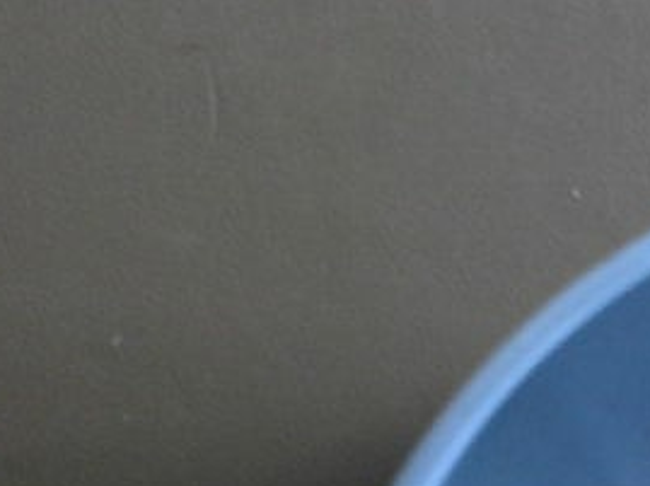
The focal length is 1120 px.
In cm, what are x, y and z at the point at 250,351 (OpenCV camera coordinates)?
(-1.1, 1.5, 16.5)

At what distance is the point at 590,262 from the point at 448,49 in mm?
37

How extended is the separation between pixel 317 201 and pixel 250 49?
0.079ft

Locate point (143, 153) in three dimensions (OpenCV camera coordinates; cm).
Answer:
(-2.6, -1.3, 16.5)

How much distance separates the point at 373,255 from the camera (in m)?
0.16

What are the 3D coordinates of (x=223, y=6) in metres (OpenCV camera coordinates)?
(-0.015, -0.034, 0.164)

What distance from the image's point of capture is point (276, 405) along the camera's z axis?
16.5 centimetres

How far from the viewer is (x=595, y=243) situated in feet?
0.53

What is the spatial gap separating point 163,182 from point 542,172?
0.06 m

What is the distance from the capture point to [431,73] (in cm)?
16.2

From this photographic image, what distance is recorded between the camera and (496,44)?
16.2cm

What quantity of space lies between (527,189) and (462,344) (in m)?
0.02

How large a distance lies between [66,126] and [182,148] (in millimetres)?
17

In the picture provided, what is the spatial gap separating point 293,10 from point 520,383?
62mm

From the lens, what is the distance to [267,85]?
0.16m

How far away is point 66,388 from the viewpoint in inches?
6.54

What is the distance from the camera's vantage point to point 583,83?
16.1 centimetres

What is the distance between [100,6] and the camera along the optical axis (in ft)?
0.54
